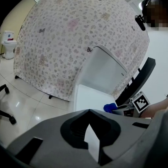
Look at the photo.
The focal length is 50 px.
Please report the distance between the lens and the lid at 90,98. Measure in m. It's 0.275 m away.
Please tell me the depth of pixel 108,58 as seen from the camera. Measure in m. About 0.275 m from the camera.
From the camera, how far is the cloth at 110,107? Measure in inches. Its depth is about 9.6 in.
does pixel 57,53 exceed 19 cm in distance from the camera yes
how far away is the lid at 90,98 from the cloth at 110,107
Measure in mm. 128 mm or so.
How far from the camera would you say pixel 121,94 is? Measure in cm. Depth: 77.9 cm.
